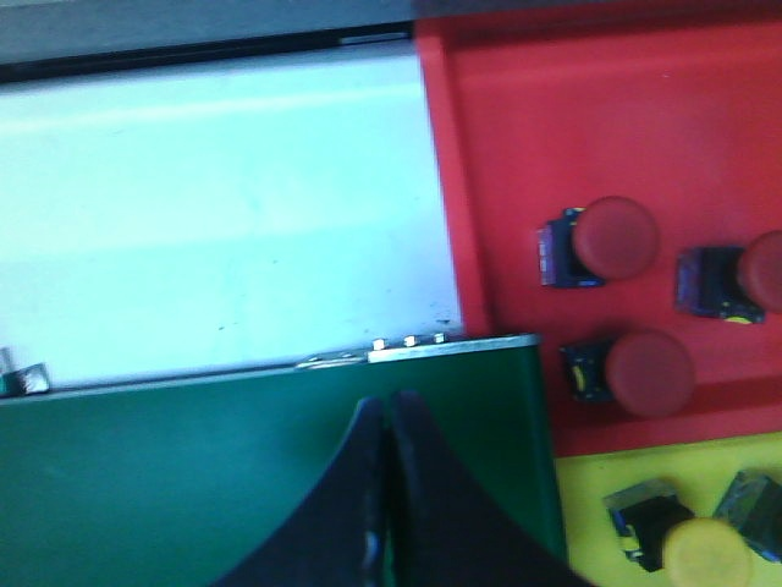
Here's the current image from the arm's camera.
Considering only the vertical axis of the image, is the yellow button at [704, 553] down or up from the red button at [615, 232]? down
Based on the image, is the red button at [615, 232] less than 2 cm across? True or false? false
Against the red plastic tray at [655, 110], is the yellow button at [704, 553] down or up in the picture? down
